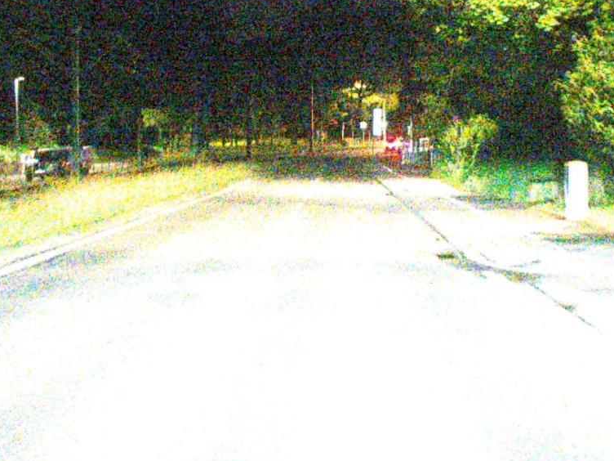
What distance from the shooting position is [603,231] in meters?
21.7

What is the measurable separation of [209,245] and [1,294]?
7.08m

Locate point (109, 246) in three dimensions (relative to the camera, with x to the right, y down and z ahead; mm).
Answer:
(-3019, 227, 20469)

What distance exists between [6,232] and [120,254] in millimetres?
1680

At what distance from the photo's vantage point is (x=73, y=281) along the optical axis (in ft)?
50.6

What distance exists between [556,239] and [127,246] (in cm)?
665

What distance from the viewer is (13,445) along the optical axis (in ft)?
22.9

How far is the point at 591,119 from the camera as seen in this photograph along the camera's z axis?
2690cm

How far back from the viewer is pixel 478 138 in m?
50.1

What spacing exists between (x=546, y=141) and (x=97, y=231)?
20.7 metres

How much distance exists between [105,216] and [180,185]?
46.0 feet

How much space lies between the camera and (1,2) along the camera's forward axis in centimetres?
5486

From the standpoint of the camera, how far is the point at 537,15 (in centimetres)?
2711

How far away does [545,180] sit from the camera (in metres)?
35.6

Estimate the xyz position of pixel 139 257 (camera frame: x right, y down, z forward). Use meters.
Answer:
(-2.28, 0.35, 18.23)

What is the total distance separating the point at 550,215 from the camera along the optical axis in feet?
86.0

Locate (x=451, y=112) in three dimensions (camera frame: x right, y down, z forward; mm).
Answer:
(5900, -4564, 53163)

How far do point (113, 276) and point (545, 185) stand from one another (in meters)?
21.6
